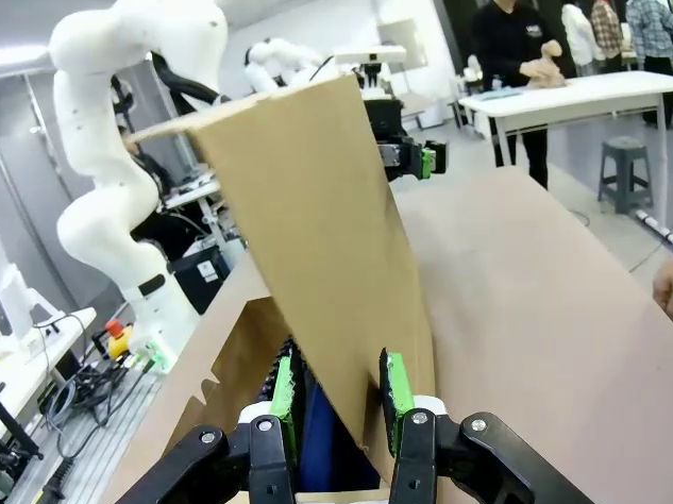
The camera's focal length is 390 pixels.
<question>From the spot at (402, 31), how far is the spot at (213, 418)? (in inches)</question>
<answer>The distance is about 244.2 in.</answer>
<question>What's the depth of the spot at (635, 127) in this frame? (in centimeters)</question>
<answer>Estimated at 308.7 cm.</answer>
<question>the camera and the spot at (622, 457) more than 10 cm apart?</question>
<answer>yep</answer>
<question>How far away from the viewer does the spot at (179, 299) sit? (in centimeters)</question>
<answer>It's about 73.7 cm away.</answer>
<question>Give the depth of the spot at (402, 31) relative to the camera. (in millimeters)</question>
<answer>Depth: 5266 mm.</answer>
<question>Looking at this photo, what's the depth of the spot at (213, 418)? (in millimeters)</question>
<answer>I'd say 301 mm.</answer>
